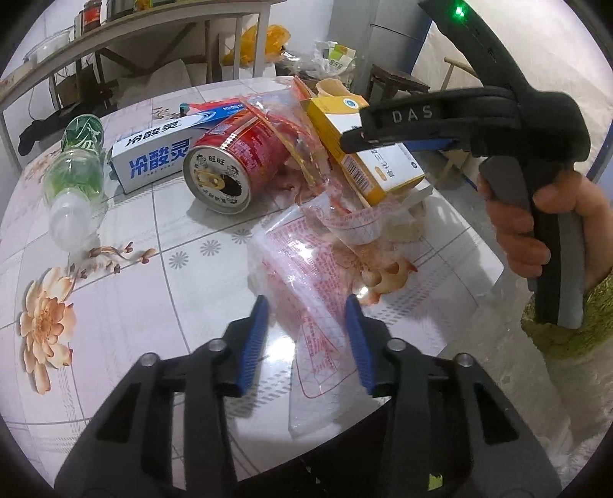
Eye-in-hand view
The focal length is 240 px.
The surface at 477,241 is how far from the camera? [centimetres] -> 20.6
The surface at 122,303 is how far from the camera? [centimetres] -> 11.9
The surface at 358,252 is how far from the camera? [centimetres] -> 16.7
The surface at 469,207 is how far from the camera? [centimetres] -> 108.3
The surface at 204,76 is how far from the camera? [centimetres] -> 94.4
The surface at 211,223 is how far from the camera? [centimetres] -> 17.1
